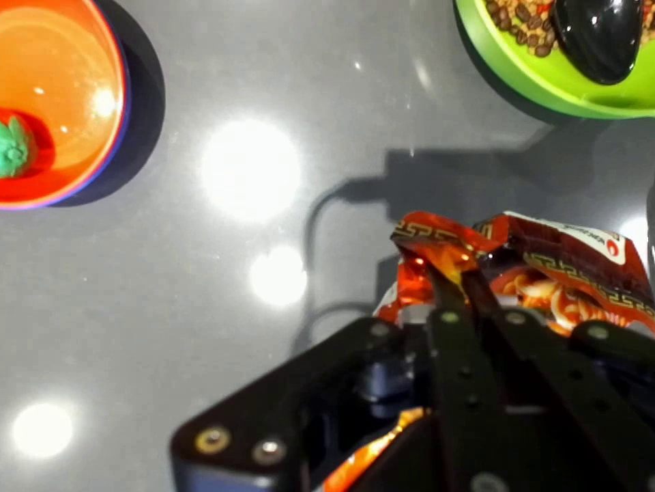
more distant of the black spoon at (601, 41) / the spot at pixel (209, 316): the spot at pixel (209, 316)
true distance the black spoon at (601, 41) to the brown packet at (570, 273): 8.5in
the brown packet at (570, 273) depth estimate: 5.9in
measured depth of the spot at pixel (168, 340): 14.2in
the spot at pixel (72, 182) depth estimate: 11.8in
